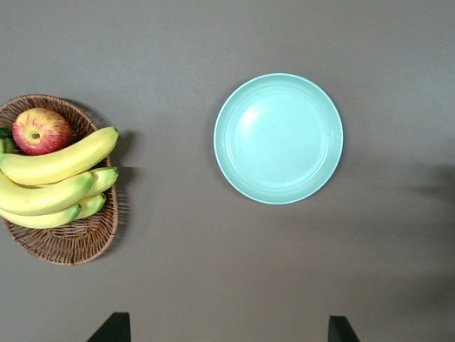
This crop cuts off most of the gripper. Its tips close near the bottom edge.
Seen from the wrist camera, the plate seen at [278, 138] is offset from the fingertips by 5.3 cm right.
According to the wrist camera, the plate sits relative to the claw's center line at 13.8 cm up.
